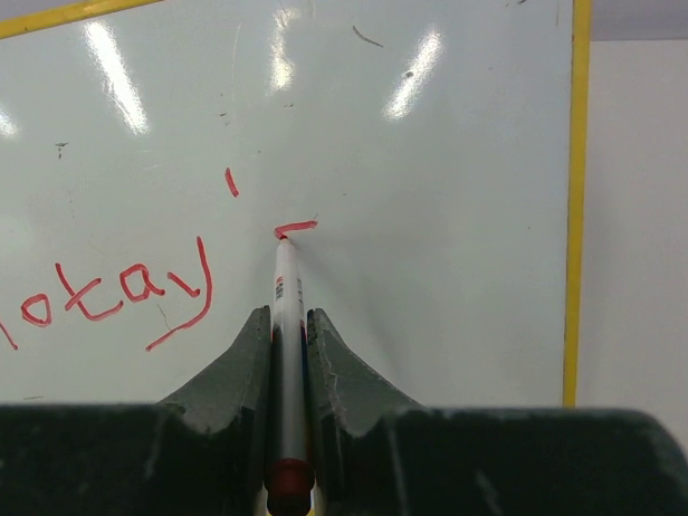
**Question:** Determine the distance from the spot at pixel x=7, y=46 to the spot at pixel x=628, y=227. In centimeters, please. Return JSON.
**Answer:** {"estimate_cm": 41.6}

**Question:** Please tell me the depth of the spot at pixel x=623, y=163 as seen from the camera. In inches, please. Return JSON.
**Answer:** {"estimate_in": 16.8}

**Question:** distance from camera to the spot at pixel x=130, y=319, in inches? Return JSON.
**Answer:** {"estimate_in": 9.1}

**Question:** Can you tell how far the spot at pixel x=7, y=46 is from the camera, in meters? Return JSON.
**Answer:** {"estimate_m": 0.173}

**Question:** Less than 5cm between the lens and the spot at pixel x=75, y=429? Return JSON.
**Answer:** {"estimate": true}

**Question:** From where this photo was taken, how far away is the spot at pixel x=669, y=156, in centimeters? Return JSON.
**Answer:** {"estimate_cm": 42.6}

